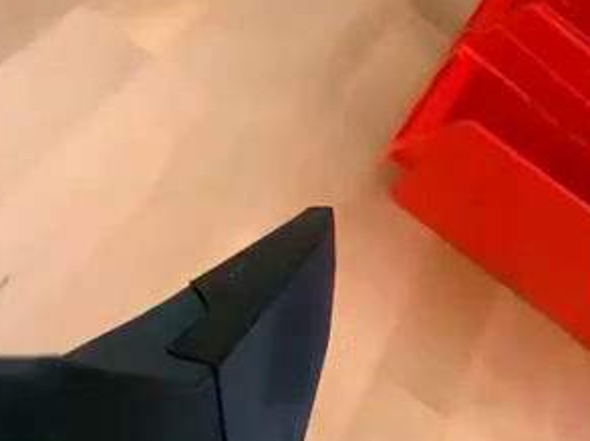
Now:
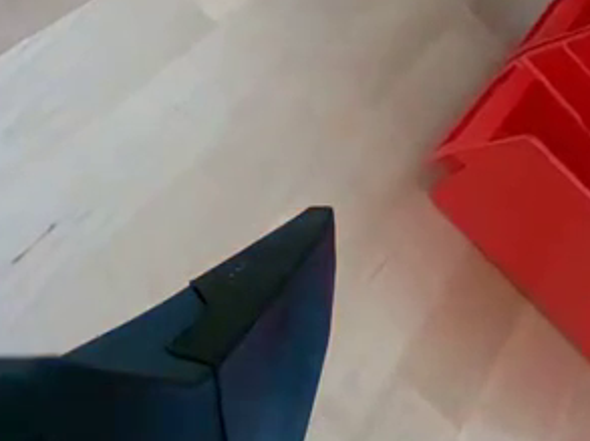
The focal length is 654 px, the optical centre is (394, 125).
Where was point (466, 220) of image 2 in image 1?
[428, 214]
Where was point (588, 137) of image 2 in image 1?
[540, 115]
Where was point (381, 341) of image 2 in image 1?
[357, 346]
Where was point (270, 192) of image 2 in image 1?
[227, 214]
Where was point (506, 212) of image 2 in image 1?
[464, 200]
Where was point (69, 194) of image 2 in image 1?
[19, 245]
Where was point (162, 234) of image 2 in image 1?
[119, 272]
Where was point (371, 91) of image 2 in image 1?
[319, 100]
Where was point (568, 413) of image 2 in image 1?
[557, 390]
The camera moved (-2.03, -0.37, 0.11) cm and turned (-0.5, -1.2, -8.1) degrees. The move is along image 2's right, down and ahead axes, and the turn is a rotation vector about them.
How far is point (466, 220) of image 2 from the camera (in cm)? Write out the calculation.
In image 1: (428, 214)
Lens distortion: small
Without the rotation = (428, 214) rotated by (0.5, 1.2, 8.1) degrees = (429, 213)
Parallax in x = 429 - 466 = -37 px
Pixels from centre = 429 - 394 = 35 px
Depth = (focal length × move right - pixels from centre × move ahead) / parallax = (654 × (-2.03) - 35 × 0.11) / (-37) = (-1327.62 - 3.85) / (-37) = -1331.47 / (-37) = 36.0 cm
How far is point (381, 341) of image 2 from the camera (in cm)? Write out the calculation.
In image 1: (357, 346)
Lens distortion: small
Without the rotation = (357, 346) rotated by (0.5, 1.2, 8.1) degrees = (341, 333)
Parallax in x = 341 - 381 = -40 px
Pixels from centre = 341 - 394 = -53 px
Depth = (focal length × move right - pixels from centre × move ahead) / parallax = (654 × (-2.03) - (-53) × 0.11) / (-40) = (-1327.62 - (-5.83)) / (-40) = -1321.79 / (-40) = 33.0 cm
